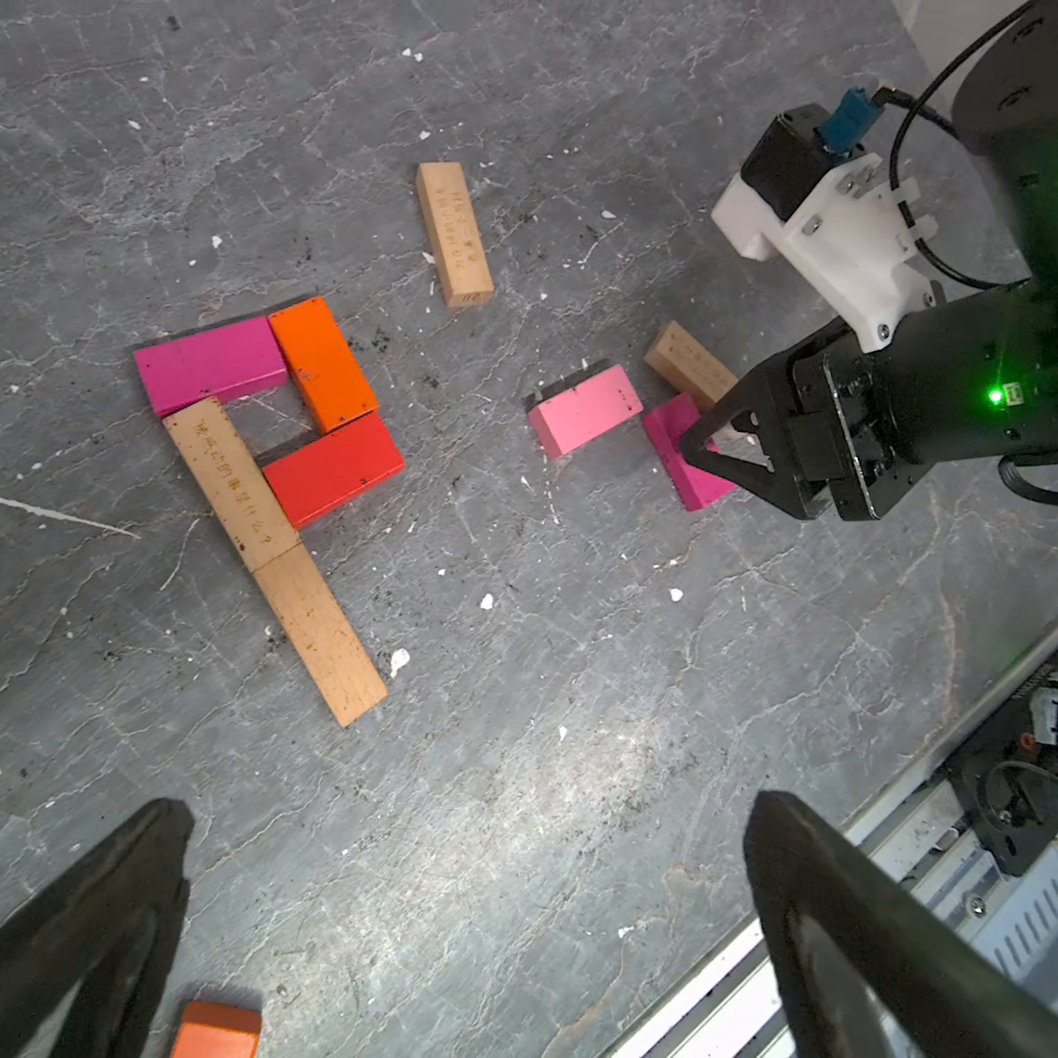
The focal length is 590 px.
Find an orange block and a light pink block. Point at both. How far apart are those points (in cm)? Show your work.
Orange block: at (324, 365), depth: about 28.5 cm
Light pink block: at (582, 413), depth: about 32.2 cm
Gap across the image: about 13.2 cm
Depth gap = 32.2 - 28.5 = 3.7 cm
Total distance = sqrt(gap across the image^2 + depth gap^2) = sqrt(13.2^2 + 3.7^2) = 13.7 cm
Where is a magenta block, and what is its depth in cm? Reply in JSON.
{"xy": [670, 420], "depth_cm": 33.8}
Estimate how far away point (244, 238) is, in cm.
30.2
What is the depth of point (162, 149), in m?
0.30
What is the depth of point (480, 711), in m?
0.29
